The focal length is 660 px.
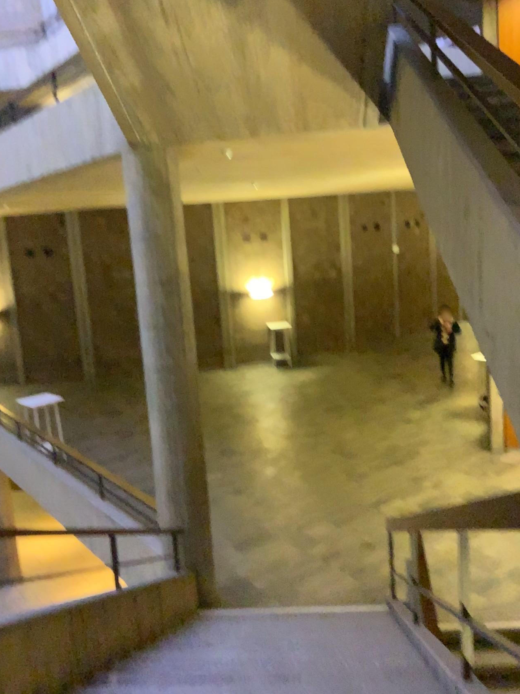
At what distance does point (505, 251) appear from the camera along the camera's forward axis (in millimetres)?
2518

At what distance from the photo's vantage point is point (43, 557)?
3.37m

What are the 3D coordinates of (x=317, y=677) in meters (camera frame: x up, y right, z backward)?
(-1.88, 0.33, -3.81)

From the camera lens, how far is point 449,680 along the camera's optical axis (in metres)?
3.31

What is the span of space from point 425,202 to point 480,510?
110 inches

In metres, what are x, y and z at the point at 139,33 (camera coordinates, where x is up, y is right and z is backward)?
(2.22, -0.86, -4.57)

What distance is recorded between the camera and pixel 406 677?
3.74 m

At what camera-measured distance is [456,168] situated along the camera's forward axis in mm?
3182

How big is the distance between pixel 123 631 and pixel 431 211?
3360 millimetres

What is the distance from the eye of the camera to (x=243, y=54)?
190 inches

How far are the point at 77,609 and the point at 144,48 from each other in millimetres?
3748

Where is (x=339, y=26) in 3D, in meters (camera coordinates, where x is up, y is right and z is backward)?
(2.28, 0.56, -4.58)

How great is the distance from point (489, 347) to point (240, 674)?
2454 mm

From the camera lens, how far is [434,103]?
3843 mm

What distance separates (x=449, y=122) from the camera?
138 inches

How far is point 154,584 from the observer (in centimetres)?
494
